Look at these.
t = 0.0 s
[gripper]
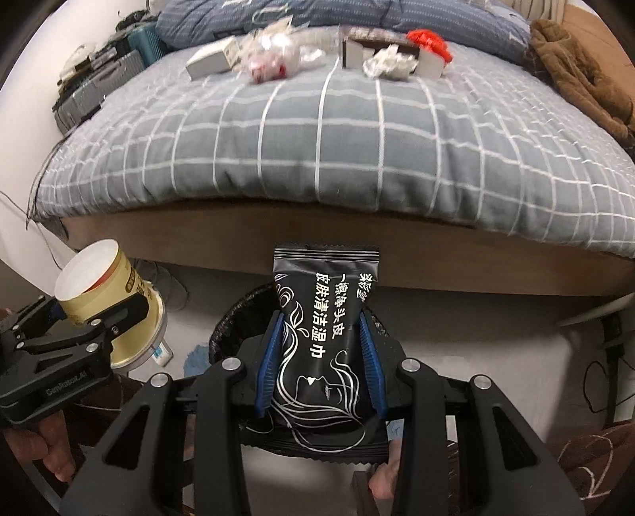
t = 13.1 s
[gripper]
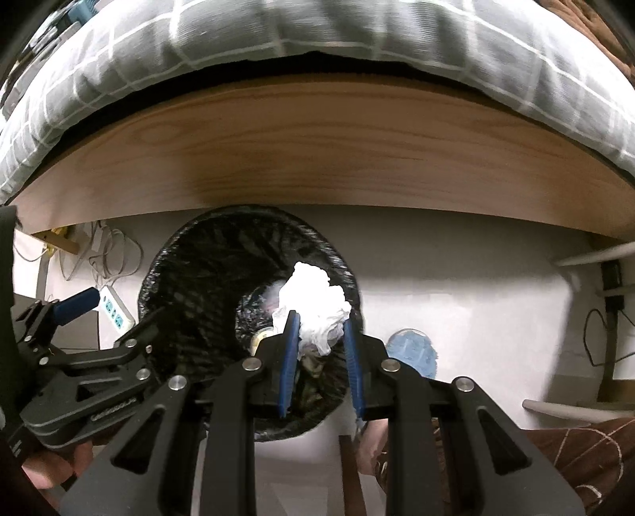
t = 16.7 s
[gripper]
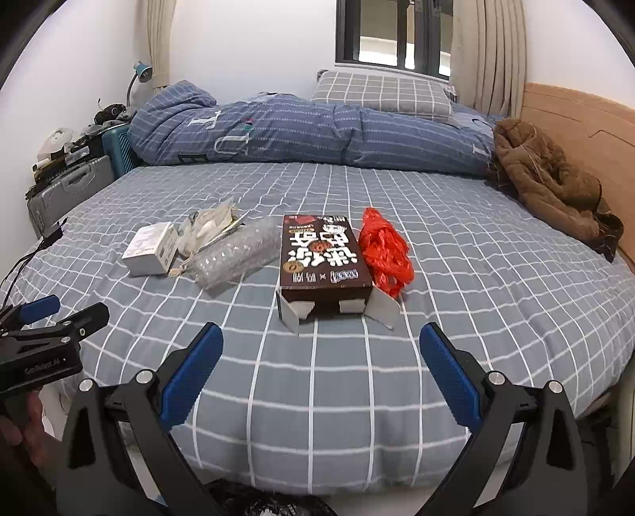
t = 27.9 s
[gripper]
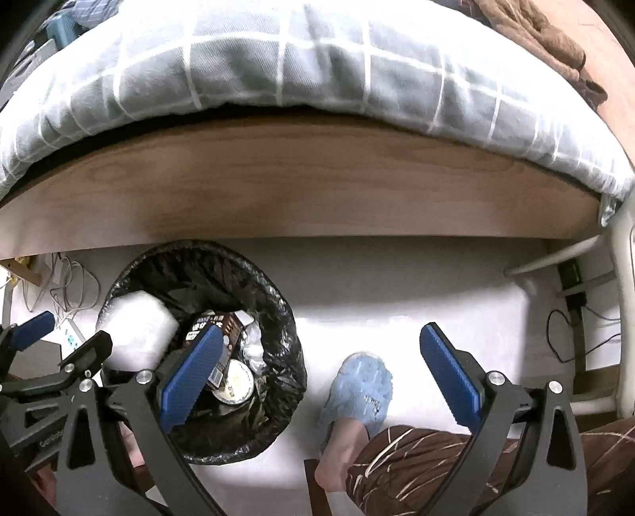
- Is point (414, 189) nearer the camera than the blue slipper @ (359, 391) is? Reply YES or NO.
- YES
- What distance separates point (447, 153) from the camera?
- 17 cm
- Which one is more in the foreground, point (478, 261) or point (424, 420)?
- point (424, 420)
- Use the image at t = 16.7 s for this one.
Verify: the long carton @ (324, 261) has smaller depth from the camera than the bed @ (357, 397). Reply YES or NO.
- NO
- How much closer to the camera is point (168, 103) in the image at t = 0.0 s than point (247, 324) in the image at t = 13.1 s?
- 25 cm
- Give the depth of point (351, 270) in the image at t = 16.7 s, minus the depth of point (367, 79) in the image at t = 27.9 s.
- 14 cm
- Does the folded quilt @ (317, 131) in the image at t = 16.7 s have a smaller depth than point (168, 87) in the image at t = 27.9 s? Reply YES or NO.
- NO
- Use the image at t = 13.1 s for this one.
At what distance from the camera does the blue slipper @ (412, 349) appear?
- 42 cm
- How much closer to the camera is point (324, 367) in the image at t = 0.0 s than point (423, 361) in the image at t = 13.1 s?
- 32 cm
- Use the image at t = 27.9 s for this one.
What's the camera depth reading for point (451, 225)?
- 30 cm
